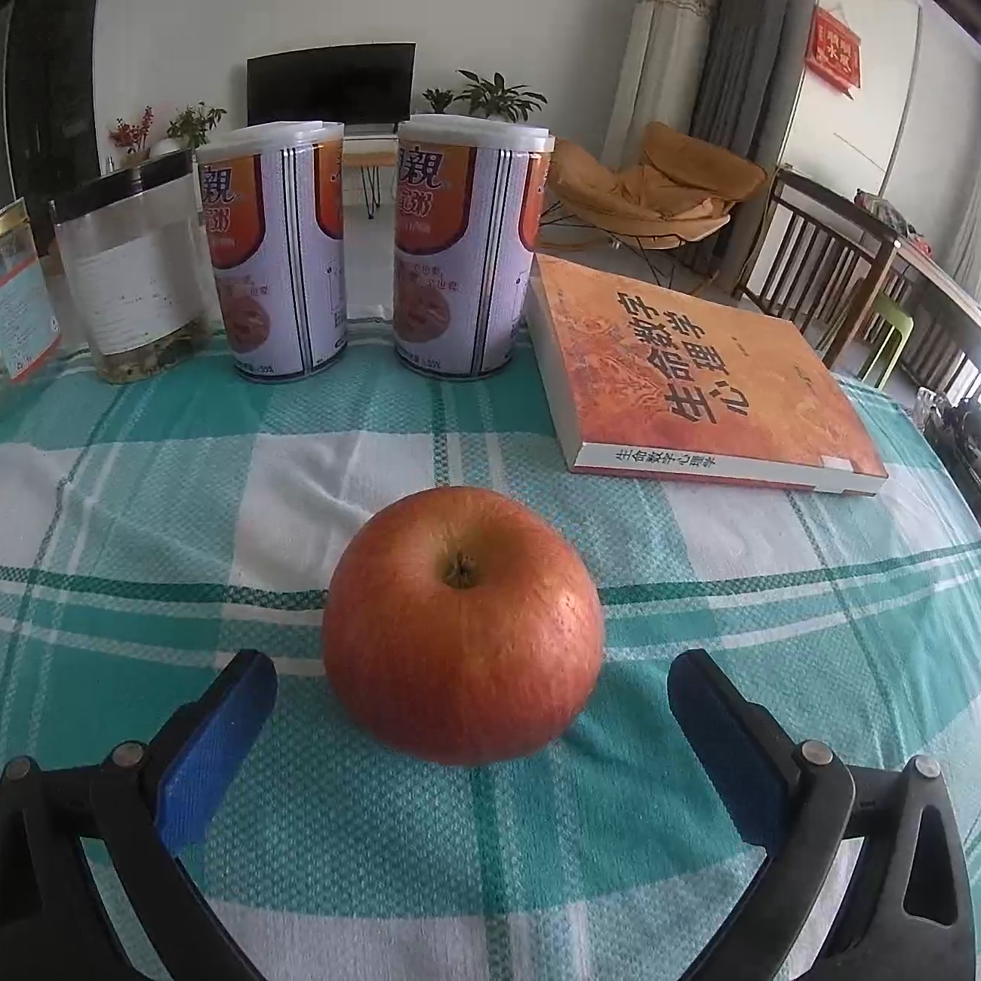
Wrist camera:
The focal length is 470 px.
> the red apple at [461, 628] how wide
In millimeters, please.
About 59 mm, judging by the image.
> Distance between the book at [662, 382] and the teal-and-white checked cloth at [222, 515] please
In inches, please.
roughly 7.5 in
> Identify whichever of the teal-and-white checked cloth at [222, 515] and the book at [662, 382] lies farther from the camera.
My answer is the book.
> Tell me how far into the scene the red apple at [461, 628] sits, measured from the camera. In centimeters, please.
Approximately 8.1 cm.
